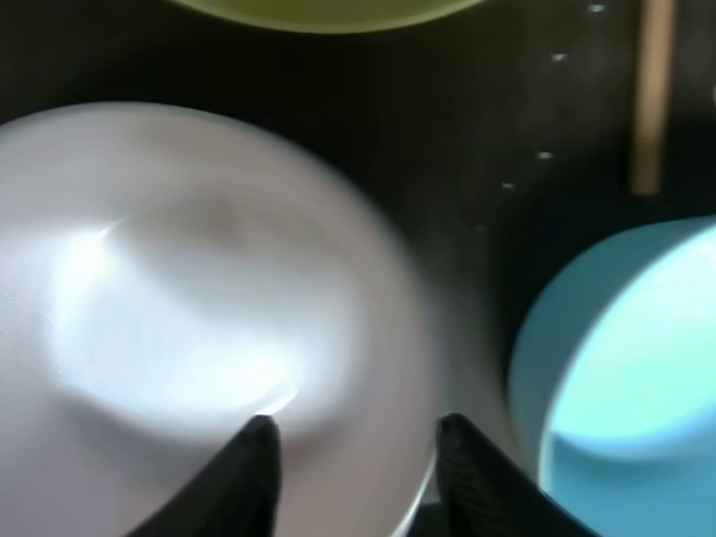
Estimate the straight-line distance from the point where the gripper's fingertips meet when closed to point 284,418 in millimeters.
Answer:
60

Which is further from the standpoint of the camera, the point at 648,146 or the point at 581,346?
the point at 648,146

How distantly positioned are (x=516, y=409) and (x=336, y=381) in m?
0.06

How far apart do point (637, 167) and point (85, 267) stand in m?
0.17

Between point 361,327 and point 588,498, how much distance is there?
9.3cm

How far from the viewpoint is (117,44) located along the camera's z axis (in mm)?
127

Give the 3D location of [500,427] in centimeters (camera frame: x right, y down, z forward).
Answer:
(5.0, 5.6, 16.9)

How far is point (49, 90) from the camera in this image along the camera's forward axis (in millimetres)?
128

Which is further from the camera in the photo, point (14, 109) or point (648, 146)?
point (648, 146)

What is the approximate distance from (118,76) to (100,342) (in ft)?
0.24

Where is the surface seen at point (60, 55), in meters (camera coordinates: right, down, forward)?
(-0.079, -0.056, 0.126)

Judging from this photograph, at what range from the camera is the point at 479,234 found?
0.15 metres

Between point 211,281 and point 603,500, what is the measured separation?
143 mm

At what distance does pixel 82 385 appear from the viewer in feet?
0.45

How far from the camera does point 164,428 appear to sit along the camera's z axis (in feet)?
0.48

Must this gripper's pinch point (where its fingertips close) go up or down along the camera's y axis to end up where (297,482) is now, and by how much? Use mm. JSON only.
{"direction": "down", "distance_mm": 30}

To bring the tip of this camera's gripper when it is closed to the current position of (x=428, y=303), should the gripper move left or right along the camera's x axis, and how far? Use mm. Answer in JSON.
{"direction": "right", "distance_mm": 25}

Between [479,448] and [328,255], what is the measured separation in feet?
0.26

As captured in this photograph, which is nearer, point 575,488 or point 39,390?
point 39,390

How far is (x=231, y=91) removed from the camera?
0.13m

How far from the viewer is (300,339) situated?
0.479 feet

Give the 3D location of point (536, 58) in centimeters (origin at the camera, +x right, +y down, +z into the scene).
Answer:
(5.2, -6.2, 14.2)

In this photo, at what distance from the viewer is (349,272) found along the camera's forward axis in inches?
5.68

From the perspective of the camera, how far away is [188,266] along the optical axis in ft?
0.44

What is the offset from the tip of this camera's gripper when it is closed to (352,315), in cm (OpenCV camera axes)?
(0.0, -2.0, 5.1)
